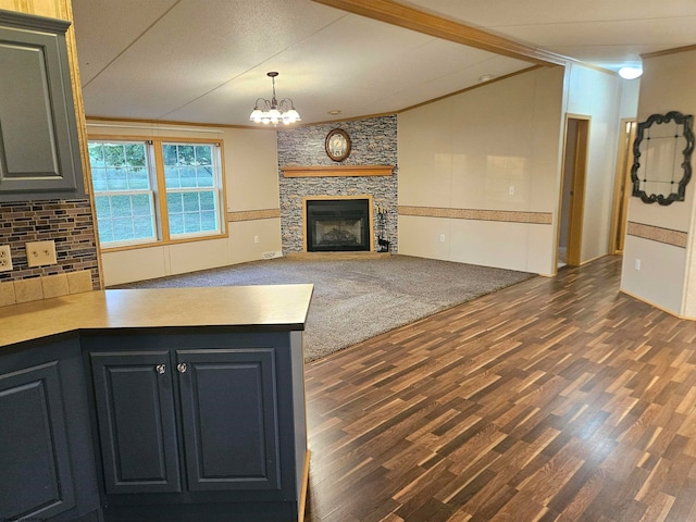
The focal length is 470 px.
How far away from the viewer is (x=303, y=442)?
2326mm

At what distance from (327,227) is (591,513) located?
6.75 metres

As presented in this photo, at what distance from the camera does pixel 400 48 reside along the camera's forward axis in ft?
14.5

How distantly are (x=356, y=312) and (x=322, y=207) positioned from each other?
379 cm

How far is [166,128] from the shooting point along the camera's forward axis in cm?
682

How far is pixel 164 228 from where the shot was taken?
6.96 m

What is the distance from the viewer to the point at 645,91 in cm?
491

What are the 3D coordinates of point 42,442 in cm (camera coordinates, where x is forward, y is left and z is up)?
(183, 119, -71)

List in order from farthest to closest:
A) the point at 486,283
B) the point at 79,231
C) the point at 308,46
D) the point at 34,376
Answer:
the point at 486,283 → the point at 308,46 → the point at 79,231 → the point at 34,376

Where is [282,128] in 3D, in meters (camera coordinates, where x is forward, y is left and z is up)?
(8.27, 1.16, 2.34)

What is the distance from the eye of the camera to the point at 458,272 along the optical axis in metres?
6.74

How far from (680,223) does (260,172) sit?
6.07m

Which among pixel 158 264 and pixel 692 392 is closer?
pixel 692 392

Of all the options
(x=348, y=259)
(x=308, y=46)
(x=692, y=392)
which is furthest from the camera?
(x=348, y=259)

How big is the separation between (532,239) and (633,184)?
5.05 ft

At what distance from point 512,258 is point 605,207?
188cm

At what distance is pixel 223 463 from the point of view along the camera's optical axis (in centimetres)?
196

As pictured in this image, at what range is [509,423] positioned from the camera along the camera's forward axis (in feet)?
9.05

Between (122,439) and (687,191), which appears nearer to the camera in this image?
(122,439)

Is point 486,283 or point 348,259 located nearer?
point 486,283

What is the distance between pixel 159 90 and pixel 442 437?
4.44 m

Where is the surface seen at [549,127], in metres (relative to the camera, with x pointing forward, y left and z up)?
(6.08, -2.62, 1.73)

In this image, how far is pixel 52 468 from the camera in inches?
73.3
